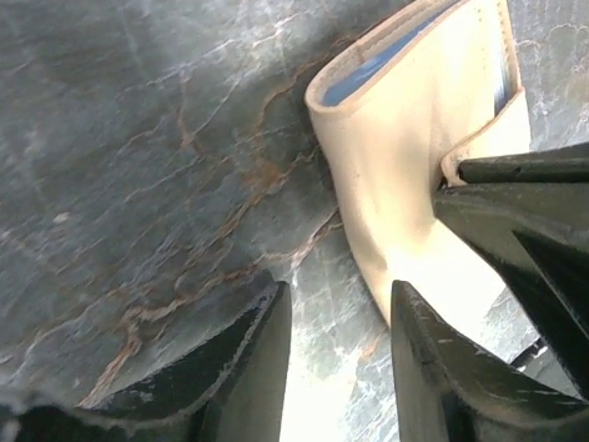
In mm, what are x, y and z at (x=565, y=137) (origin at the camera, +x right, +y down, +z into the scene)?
(128, -39, 244)

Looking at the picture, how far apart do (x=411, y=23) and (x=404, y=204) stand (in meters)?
0.05

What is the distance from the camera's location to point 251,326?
10.8 centimetres

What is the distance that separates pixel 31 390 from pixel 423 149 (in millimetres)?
113

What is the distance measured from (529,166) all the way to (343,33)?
6.0cm

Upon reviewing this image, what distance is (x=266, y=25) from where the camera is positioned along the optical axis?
0.13m

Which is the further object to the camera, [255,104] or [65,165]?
[255,104]

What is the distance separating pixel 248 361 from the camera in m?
0.09

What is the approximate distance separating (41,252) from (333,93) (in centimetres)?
7.6

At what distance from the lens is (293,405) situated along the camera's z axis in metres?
0.17

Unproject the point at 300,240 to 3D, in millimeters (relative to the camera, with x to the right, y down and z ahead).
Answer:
(2, 5, 153)

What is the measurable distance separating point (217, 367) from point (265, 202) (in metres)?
0.06

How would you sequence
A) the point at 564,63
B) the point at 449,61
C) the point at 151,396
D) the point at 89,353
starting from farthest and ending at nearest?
1. the point at 564,63
2. the point at 449,61
3. the point at 89,353
4. the point at 151,396

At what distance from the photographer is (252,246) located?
5.63 inches

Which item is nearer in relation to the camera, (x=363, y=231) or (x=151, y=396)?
(x=151, y=396)

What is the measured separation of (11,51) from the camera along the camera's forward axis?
9.8 centimetres

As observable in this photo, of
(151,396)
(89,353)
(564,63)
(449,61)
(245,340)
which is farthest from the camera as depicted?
(564,63)

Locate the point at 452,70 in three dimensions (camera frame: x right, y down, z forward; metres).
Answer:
(0.045, -0.043, 0.150)

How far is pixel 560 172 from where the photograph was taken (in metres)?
0.12

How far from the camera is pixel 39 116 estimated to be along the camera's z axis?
10.4 centimetres

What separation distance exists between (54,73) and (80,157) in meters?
0.02

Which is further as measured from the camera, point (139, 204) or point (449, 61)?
point (449, 61)

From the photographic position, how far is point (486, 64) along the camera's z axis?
0.16m
